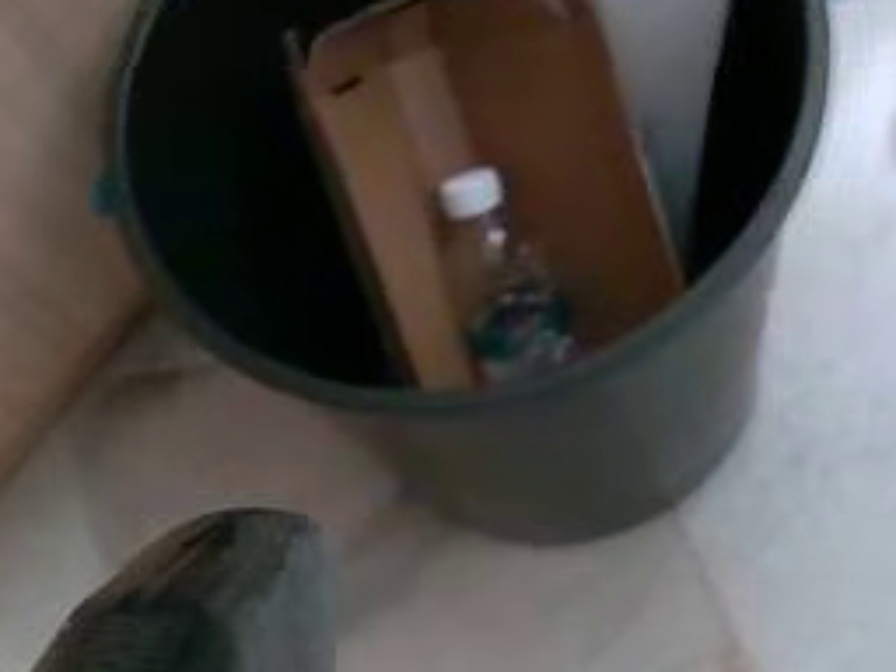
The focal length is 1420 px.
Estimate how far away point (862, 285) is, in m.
0.806
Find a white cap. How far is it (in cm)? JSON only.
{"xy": [474, 194], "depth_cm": 71.9}
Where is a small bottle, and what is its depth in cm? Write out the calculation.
Position in the image: (512, 309)
Edges: (451, 289), (537, 258)
Size in the image = √((537 - 451)² + (289 - 258)²) = 91 px
True size ≈ 4.8 cm
Depth = focal length · true size / size in the image = 1420 · 4.8 / 91 = 74.9 cm
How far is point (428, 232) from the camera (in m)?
0.727
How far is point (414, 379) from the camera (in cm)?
68.6
